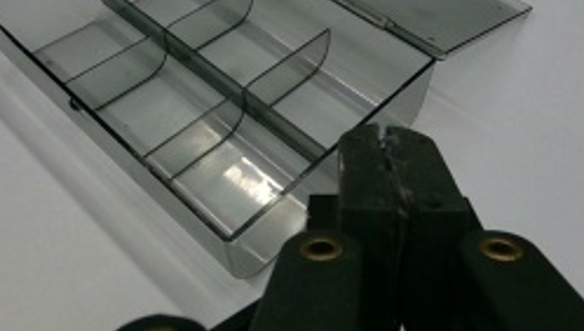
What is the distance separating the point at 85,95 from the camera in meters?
0.250

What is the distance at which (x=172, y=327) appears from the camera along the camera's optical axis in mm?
64

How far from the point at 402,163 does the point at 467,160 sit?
0.165 meters

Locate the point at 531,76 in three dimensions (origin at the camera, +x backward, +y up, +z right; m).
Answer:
(-0.274, 0.050, 0.135)

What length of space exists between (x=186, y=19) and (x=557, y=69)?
0.208 metres

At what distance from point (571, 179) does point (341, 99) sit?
0.119 metres

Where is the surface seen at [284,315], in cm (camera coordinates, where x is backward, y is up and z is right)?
(-6.0, -1.7, -0.1)

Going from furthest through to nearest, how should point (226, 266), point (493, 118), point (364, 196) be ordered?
point (493, 118) > point (226, 266) > point (364, 196)

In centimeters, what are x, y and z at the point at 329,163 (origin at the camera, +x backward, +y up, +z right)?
(-19.5, 0.1, 1.5)

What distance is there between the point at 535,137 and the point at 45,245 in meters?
0.231

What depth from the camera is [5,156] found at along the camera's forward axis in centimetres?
24.6

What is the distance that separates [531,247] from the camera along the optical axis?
2.75 inches

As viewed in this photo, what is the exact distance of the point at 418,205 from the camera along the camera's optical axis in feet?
0.250

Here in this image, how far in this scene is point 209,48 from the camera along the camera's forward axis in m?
0.287

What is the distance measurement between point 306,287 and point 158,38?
222mm

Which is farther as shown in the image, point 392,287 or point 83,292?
point 83,292

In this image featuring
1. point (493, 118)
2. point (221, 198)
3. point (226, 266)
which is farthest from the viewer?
point (493, 118)

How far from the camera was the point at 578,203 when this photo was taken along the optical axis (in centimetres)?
22.7

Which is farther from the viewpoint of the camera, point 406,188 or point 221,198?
point 221,198

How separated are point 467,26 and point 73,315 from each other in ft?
0.830

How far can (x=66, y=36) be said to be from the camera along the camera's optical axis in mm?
293

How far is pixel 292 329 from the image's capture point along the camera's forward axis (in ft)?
0.191

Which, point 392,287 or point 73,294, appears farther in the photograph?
point 73,294
